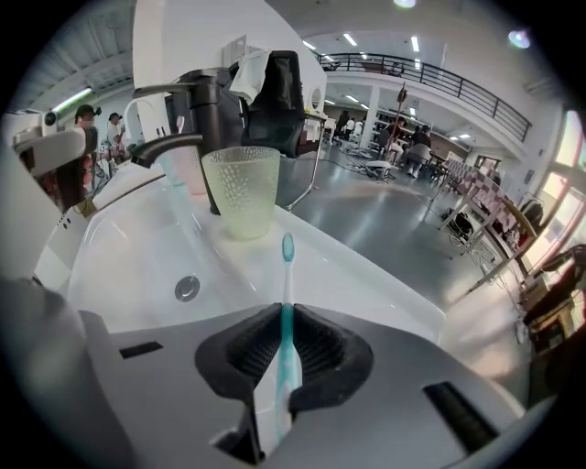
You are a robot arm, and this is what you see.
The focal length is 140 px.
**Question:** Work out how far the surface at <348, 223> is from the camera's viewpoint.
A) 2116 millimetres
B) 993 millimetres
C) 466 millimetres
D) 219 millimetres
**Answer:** B)

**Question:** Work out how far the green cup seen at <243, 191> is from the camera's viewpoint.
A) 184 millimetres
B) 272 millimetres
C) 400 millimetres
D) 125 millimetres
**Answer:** D)

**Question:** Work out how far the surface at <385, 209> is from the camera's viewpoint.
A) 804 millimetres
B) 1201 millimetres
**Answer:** B)

